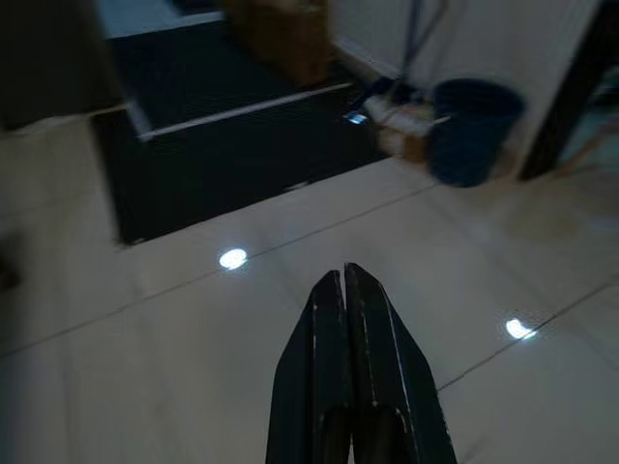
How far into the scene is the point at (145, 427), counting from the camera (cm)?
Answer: 78.6
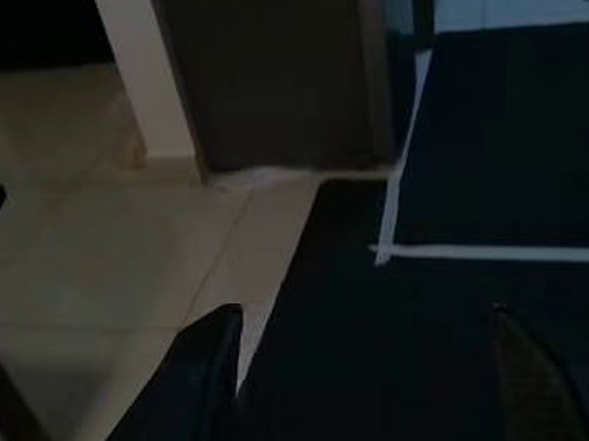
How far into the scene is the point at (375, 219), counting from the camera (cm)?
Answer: 139.3
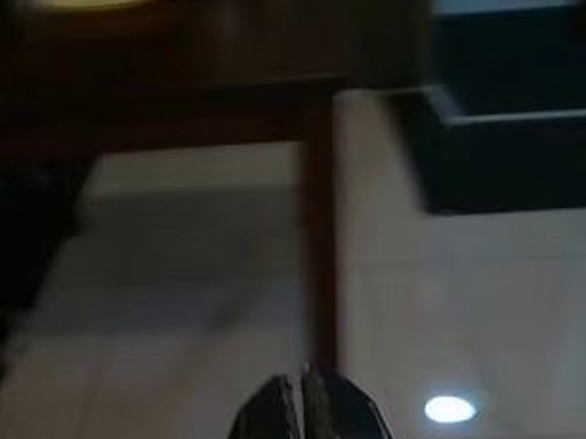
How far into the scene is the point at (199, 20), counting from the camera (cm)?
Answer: 96.6
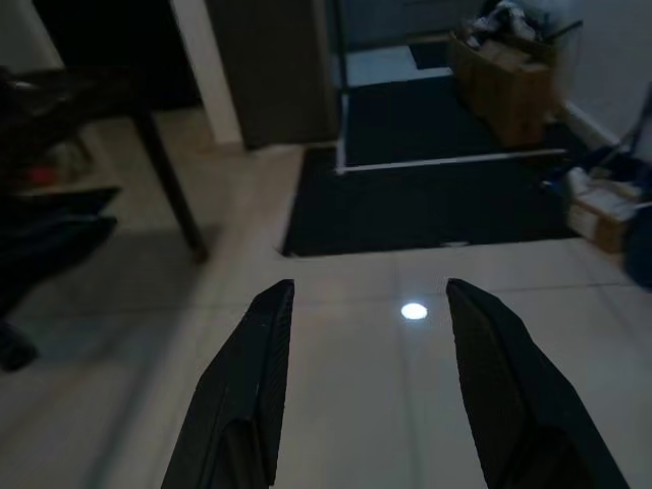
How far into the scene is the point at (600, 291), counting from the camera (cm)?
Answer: 104.0
